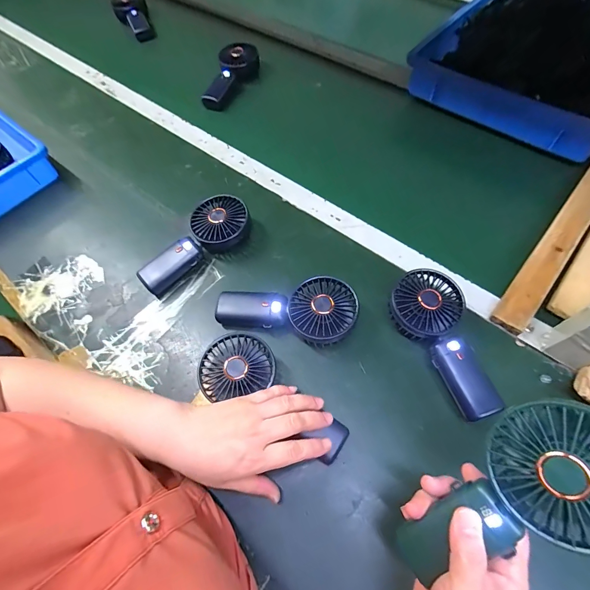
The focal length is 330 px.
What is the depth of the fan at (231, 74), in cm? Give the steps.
Edge pixels: (247, 43), (220, 111)
True size ~ 15.6 cm
Apparent size = sqrt((247 - 220)**2 + (111 - 43)**2) = 73 px
Depth = focal length * true size / apparent size = 330 * 15.6 / 73 = 70.5 cm
